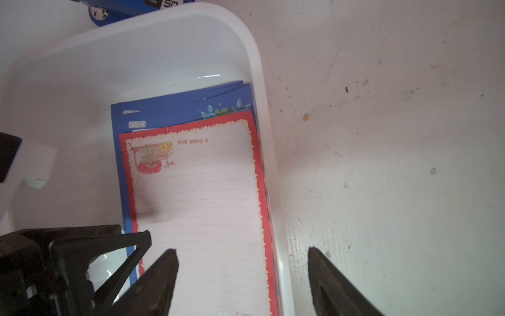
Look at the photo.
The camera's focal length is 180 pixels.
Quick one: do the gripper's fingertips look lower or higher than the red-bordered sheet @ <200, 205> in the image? lower
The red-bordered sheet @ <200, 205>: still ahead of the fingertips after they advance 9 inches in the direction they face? no
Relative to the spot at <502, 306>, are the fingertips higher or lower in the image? higher
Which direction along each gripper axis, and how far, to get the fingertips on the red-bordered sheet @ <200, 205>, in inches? left 2.1 inches, down 2.1 inches, forward 4.0 inches
